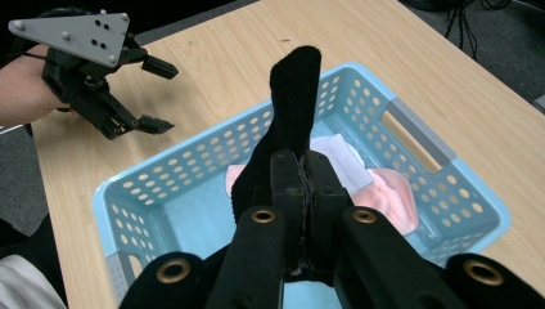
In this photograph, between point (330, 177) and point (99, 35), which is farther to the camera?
point (99, 35)

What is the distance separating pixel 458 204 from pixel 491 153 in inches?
5.33

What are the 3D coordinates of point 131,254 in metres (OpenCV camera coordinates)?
(-0.120, 0.085, 0.237)

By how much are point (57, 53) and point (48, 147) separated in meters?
0.169

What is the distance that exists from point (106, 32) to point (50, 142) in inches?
7.81

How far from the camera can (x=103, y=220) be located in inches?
9.04

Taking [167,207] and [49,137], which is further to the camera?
[49,137]

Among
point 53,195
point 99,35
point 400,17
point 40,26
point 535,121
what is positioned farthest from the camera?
point 400,17

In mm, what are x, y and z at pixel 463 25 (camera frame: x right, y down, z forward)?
(942, -635, 1365)

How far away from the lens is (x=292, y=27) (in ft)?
1.488

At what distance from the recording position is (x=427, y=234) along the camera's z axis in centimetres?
29.5

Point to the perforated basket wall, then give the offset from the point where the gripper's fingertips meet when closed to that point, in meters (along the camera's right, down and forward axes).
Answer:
[193, 168], offset (-0.092, 0.008, 0.182)

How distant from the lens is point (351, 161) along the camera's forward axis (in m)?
0.301

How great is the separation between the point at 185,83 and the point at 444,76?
1.222 feet

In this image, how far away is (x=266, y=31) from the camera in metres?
0.451

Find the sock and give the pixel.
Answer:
(292, 102)

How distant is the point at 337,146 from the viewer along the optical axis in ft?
1.024

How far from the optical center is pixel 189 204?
318mm

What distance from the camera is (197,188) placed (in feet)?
1.067
